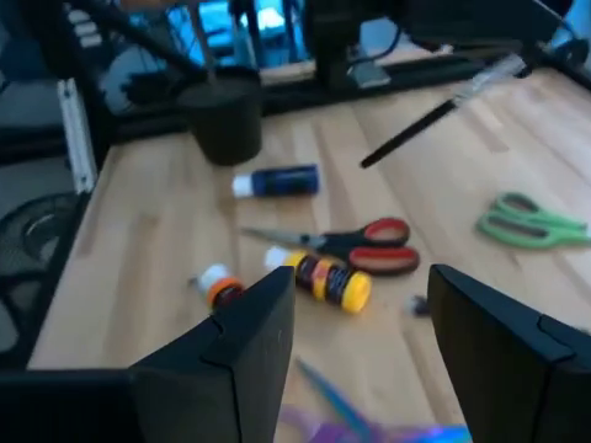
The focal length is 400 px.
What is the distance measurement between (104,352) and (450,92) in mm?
575

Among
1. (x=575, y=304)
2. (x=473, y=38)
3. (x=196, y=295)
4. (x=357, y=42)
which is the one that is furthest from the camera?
(x=357, y=42)

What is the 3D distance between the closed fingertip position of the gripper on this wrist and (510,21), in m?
0.173

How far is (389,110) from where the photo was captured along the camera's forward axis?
0.598 meters

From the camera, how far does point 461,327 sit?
9.0 centimetres

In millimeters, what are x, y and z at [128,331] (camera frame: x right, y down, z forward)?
(-148, 99, 377)

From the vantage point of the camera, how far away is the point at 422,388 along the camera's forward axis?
295 millimetres

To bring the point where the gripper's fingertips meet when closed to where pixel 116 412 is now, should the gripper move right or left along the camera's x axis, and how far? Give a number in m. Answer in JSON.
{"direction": "left", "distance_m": 0.037}

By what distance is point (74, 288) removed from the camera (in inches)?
16.78

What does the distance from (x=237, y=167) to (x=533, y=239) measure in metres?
0.362

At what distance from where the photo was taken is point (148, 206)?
1.673 ft

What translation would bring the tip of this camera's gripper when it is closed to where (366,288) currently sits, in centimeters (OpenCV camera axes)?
(4.1, 4.0, 23.9)

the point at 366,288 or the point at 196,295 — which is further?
the point at 196,295

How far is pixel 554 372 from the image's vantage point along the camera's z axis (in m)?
0.058

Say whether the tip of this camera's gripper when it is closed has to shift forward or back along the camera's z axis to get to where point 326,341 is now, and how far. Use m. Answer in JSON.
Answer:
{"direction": "forward", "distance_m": 0.229}

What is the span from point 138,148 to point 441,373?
516 millimetres

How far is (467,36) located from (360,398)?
25.3cm

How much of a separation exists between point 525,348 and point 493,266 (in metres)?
0.334

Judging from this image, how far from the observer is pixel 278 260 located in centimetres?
37.7

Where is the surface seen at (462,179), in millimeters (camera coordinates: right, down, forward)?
(197, -50, 459)

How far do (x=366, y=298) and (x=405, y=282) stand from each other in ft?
0.147

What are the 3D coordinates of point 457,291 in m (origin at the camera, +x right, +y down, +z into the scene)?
(0.038, 0.016, 0.092)

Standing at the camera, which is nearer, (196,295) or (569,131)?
(196,295)

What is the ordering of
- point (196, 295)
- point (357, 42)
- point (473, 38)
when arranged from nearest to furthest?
point (473, 38)
point (196, 295)
point (357, 42)

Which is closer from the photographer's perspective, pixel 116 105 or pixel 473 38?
pixel 473 38

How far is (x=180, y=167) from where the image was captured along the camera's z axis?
1.842 ft

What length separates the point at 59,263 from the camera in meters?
0.454
